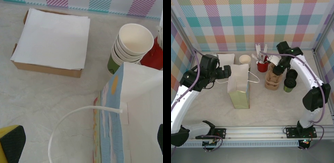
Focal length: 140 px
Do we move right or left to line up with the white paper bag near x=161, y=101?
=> right
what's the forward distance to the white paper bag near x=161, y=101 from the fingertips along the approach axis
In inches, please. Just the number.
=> 5.8
